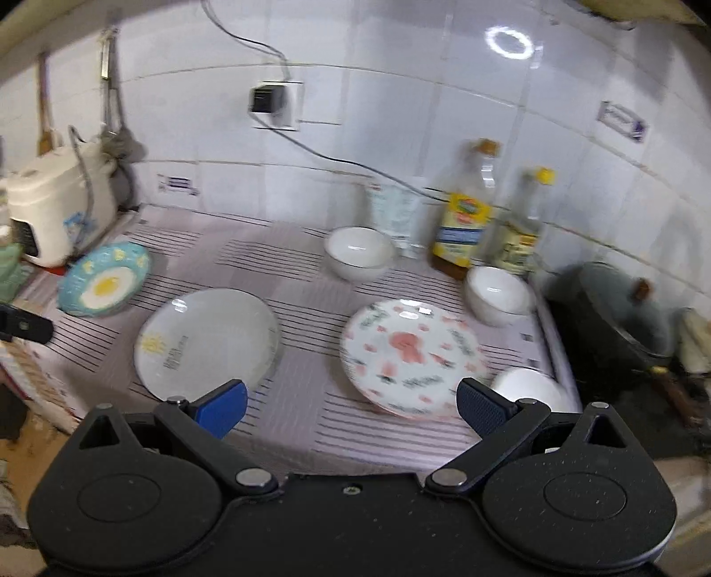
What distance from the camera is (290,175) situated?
1.972 feet

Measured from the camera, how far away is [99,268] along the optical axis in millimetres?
502

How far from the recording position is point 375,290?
1.788 feet

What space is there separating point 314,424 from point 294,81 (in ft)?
1.772

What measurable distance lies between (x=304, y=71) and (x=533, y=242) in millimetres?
495

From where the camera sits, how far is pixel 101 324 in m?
0.425

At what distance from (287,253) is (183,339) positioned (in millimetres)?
255

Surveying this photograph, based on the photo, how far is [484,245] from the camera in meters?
0.630

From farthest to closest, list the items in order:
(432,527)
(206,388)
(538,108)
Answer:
(538,108)
(206,388)
(432,527)

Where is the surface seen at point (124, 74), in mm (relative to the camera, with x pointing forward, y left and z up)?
(448, 482, 496)

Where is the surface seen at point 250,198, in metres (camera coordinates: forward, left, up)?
(0.644, 0.208, 0.227)

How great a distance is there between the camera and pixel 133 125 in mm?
536

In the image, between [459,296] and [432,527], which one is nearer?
[432,527]

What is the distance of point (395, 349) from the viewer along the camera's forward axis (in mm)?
454

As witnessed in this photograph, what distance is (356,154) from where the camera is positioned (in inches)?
21.82

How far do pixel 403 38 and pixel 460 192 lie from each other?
0.280m

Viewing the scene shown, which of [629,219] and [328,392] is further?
[629,219]

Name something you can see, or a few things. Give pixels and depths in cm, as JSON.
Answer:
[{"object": "dark pot", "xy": [622, 310], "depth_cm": 43.5}, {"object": "pink plate", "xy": [410, 355], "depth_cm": 44.8}]
